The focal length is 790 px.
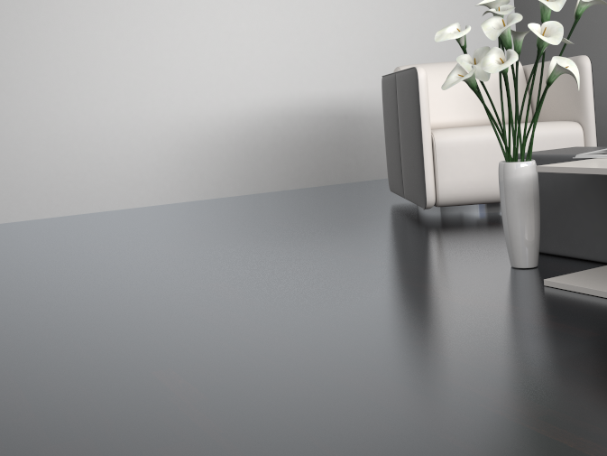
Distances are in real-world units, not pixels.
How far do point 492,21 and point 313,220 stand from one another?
164 cm

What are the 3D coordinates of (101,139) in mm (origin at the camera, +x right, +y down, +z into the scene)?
(-1177, -510, 4561)

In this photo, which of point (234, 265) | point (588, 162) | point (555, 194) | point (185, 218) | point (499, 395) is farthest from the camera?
point (185, 218)

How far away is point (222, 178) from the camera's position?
4.95m

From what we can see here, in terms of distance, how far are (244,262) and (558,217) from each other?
103 centimetres

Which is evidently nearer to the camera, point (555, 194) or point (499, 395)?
point (499, 395)

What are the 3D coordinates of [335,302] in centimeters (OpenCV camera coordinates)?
(8, 19, 211)

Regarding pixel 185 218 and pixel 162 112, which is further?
pixel 162 112

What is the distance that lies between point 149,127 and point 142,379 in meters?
3.28

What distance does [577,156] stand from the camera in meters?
2.27

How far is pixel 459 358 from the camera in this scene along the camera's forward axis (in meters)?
1.61

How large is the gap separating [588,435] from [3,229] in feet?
11.4

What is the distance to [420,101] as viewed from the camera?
333cm

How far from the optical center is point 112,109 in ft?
15.0

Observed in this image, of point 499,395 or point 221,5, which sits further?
point 221,5

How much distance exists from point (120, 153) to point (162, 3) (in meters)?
0.95

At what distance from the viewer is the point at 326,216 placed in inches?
149

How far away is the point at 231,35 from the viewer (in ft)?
16.0

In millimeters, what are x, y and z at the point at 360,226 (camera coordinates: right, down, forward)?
(240, -11, 3412)

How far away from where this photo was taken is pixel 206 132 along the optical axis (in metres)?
4.87

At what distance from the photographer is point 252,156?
16.5 feet

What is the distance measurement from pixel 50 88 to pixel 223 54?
1.09m

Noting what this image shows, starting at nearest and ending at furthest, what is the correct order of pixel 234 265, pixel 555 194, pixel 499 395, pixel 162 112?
pixel 499 395 < pixel 555 194 < pixel 234 265 < pixel 162 112
